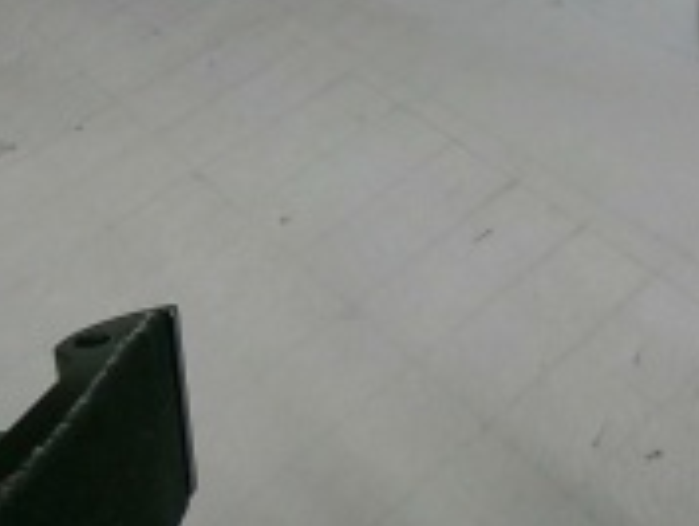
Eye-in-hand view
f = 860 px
How far does the camera sit from the spot at pixel (250, 21)? Use a full sentence.
Answer: The camera sees the spot at pixel (250, 21) at a depth of 247 millimeters.
Which is the more faraway one, the spot at pixel (566, 57) or the spot at pixel (412, 373)? Use a full sentence.
Answer: Comparing how far the spot at pixel (566, 57) and the spot at pixel (412, 373) are from the camera, the farther is the spot at pixel (566, 57).
Next, the distance between the spot at pixel (566, 57) and the spot at pixel (250, 21). Use a full sentence.
Answer: The direct distance between the spot at pixel (566, 57) and the spot at pixel (250, 21) works out to 89 millimeters.
What's farther from the viewpoint: the spot at pixel (223, 492) or the spot at pixel (116, 156)? Use a full sentence.
Answer: Comparing the spot at pixel (223, 492) with the spot at pixel (116, 156), the object at greater depth is the spot at pixel (116, 156).
